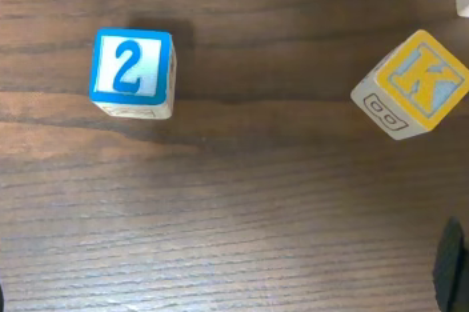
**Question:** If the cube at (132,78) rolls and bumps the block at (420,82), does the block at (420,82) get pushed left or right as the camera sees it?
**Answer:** right

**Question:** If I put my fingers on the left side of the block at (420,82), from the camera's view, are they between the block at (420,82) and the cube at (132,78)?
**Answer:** yes

